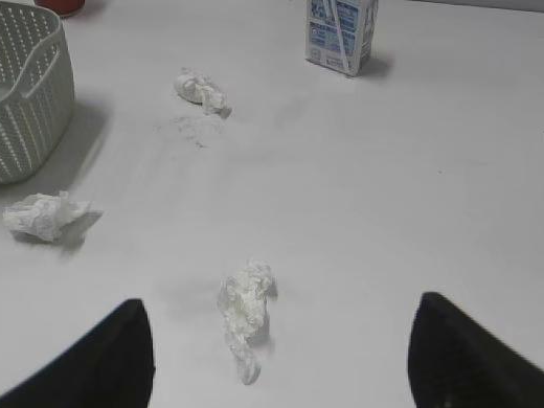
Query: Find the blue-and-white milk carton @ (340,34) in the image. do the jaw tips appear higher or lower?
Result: lower
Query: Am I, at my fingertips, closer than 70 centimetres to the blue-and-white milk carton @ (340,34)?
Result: yes
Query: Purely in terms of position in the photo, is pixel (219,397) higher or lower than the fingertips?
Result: lower
